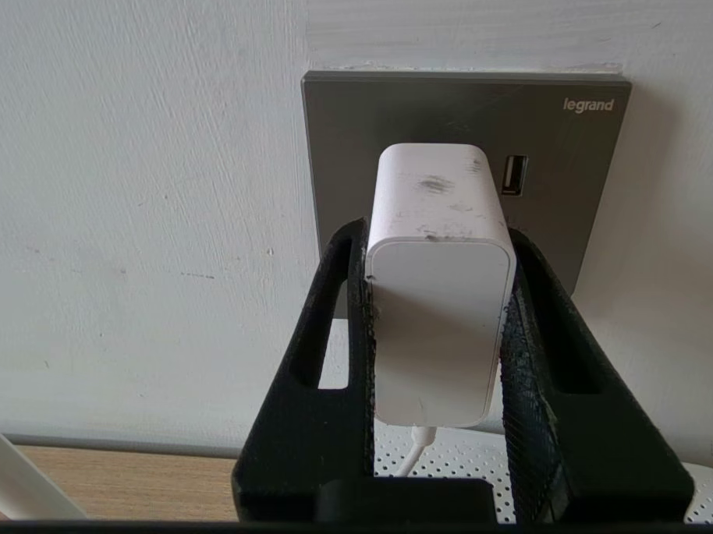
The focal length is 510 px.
the adapter end-to-end length:
2.8 in.
the adapter range from camera:
4.1 in.
the adapter span across:
1.2 in.
camera range to the wall socket:
5.5 in.
